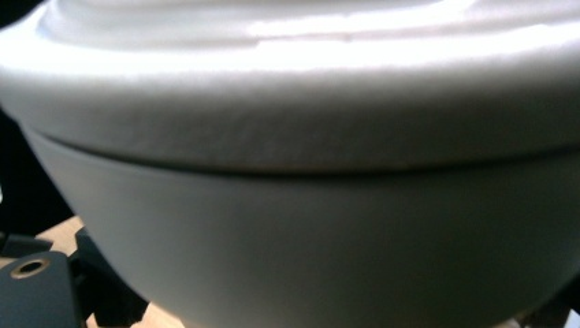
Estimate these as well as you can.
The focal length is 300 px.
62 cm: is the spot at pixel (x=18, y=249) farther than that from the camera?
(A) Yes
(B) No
B
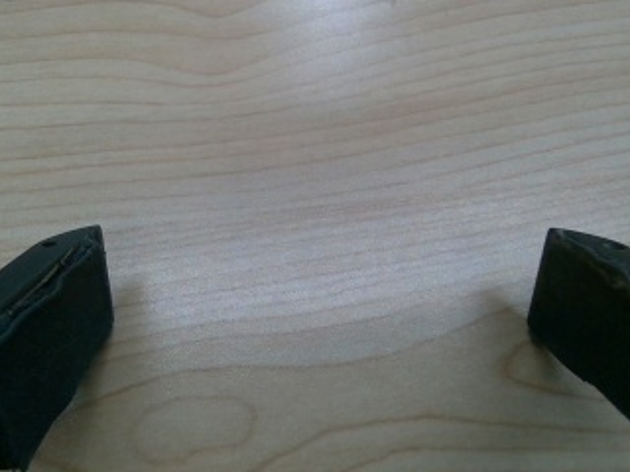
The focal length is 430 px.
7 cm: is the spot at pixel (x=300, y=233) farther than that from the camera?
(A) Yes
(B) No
A
